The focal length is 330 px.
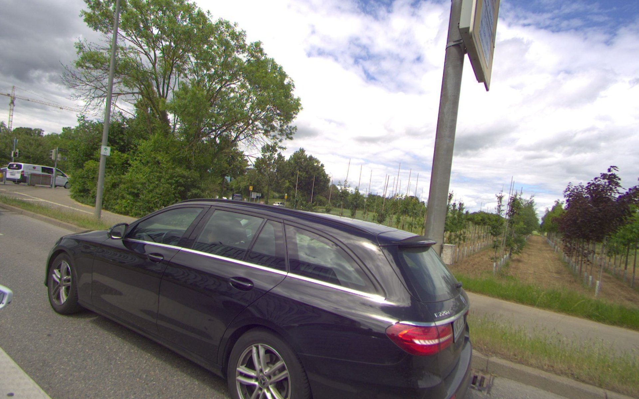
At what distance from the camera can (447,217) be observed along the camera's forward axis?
5.31 metres

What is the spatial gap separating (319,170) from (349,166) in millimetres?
44107

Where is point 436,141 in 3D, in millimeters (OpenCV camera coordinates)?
(1885, -1052, 5379)

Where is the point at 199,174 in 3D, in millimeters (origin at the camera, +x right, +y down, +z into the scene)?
(-7643, -2081, 20729)

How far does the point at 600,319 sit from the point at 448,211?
7136 mm

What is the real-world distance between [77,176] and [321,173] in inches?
2004

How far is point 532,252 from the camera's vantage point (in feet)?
115

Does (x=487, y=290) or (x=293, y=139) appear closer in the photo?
(x=487, y=290)

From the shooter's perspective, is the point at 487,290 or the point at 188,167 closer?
the point at 487,290

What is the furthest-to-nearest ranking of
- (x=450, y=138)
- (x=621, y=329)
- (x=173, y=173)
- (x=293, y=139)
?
1. (x=293, y=139)
2. (x=173, y=173)
3. (x=621, y=329)
4. (x=450, y=138)

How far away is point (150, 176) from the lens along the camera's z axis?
19.4 metres

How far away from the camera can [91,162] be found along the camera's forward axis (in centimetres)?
1923

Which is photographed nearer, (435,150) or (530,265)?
(435,150)

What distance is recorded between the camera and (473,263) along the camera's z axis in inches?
756

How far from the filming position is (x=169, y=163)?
18.9m

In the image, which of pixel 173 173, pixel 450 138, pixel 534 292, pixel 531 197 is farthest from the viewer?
pixel 531 197

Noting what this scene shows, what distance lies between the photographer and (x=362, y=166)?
1877cm

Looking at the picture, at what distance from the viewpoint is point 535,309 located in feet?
30.7

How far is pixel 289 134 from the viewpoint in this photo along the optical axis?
27023mm

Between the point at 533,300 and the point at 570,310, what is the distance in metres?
0.88

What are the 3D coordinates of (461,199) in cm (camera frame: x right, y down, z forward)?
(791, -47, 1849)

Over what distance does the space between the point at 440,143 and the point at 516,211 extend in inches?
709

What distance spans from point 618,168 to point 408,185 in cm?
859
